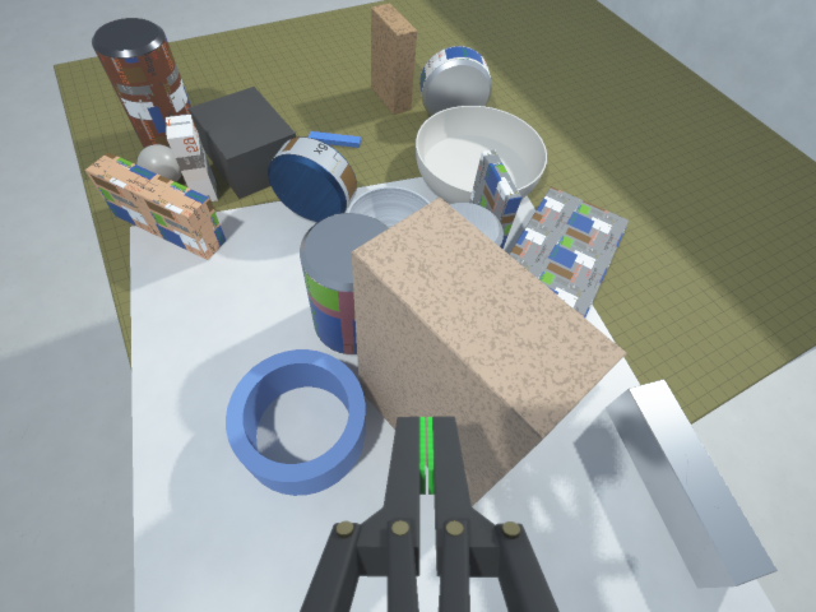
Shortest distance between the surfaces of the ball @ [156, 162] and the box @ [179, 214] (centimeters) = 1.6 centimetres
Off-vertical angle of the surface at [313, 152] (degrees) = 82 degrees
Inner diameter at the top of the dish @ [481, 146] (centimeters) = 14.5 centimetres
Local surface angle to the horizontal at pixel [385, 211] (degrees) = 54 degrees
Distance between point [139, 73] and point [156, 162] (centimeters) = 8.2 centimetres
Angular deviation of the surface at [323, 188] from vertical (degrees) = 0 degrees
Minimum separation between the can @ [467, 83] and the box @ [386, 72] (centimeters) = 0.8 centimetres
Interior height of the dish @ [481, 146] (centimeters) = 3.4 centimetres
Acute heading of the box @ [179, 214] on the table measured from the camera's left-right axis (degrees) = 26 degrees
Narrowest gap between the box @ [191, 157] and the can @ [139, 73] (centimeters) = 5.1 centimetres
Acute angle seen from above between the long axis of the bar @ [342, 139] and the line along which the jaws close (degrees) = 5 degrees
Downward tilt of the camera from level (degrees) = 58 degrees
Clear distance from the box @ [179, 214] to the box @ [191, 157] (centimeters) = 2.5 centimetres
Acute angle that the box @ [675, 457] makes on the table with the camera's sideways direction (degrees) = 74 degrees
